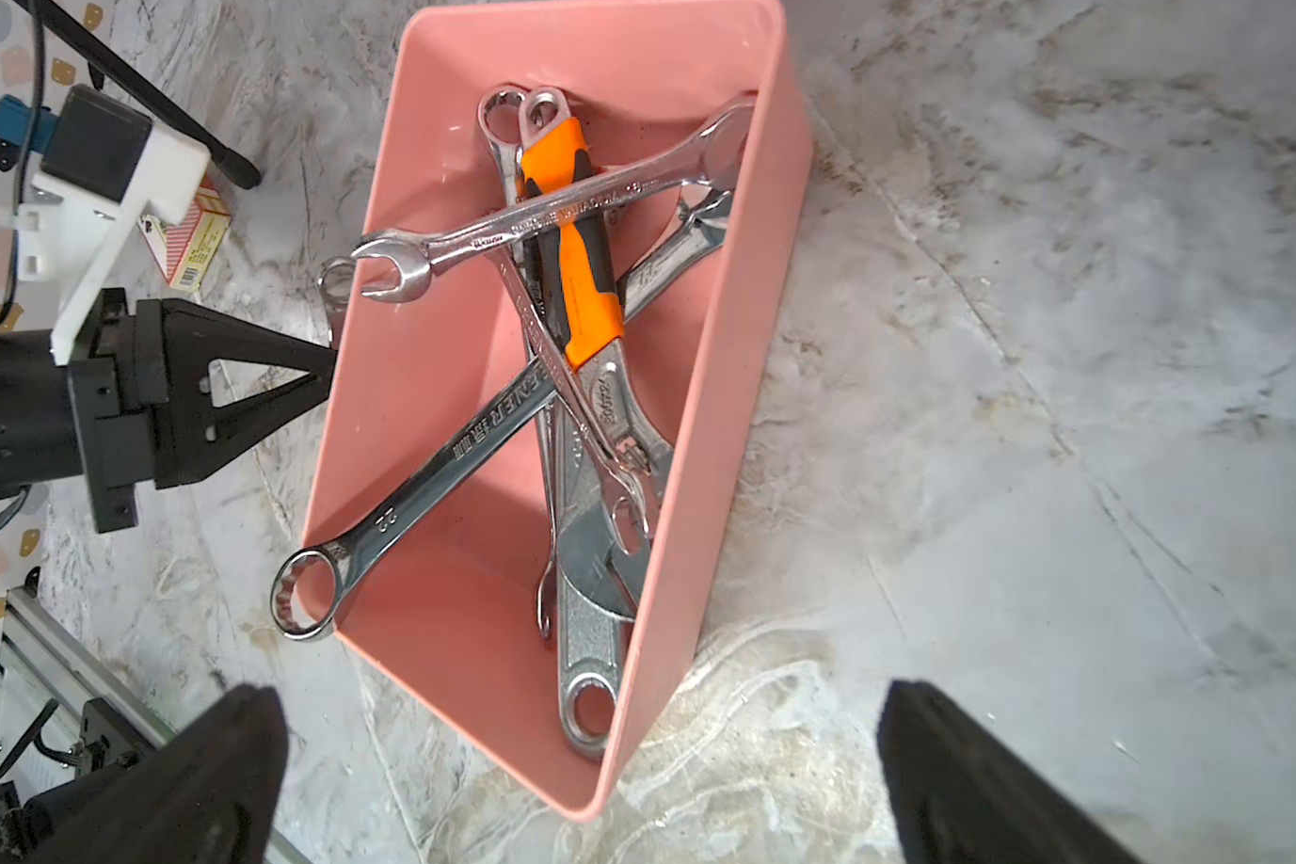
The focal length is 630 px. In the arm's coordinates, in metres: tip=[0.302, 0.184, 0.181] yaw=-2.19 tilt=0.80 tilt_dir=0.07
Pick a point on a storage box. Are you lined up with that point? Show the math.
Storage box: at (651, 57)
Spot straight below the gripper: (837, 555)
Gap right in the picture ≈ -0.043 m
Gap up in the picture ≈ 0.163 m
Picture right, in the arm's axes = (cos(yaw), sin(yaw)) = (cos(-2.19), sin(-2.19)) = (-0.580, -0.814)
Picture up, in the arm's axes = (-sin(yaw), cos(yaw)) = (0.814, -0.580)
Move = gap right · picture right + gap up · picture up = -0.043 · (-0.580, -0.814) + 0.163 · (0.814, -0.580) = (0.158, -0.060) m
New position = tip + move = (0.302, 0.184) + (0.158, -0.060) = (0.460, 0.124) m
Length of the move = √(0.158² + (-0.060)²) = 0.169 m
Lined up (within 0.02 m)? 0.169 ≥ 0.02, so no
